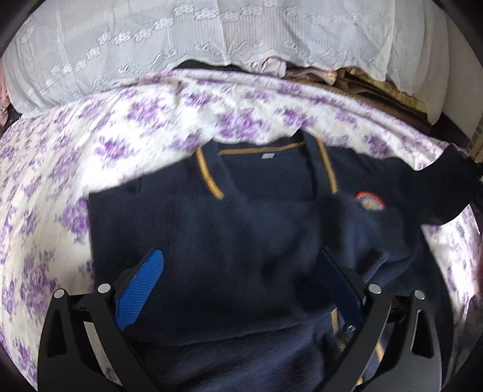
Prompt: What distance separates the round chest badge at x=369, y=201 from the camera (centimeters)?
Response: 17.6 centimeters

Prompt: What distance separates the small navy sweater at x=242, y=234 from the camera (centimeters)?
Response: 14.5 centimeters

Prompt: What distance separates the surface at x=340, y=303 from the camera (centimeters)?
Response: 7.1 centimeters

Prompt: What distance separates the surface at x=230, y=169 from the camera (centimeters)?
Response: 19.3 centimeters

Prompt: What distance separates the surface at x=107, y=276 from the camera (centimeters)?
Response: 10.6 centimeters

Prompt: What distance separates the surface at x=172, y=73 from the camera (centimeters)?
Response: 32.0 centimeters

